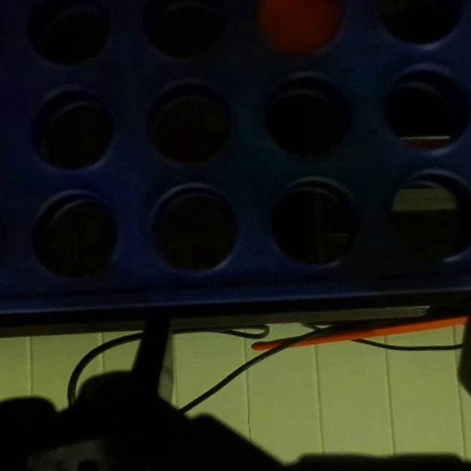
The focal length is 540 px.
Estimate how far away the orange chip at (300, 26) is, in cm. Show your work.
Real size ≈ 2.4 cm
Edge pixels: (260, 26), (338, 26)
Apparent size = 338 - 260 = 78 px
Depth = focal length × real size / apparent size = 540 × 2.4 / 78 = 16.6 cm
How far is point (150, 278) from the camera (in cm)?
15.8
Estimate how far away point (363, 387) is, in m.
0.622
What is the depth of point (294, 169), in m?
0.159
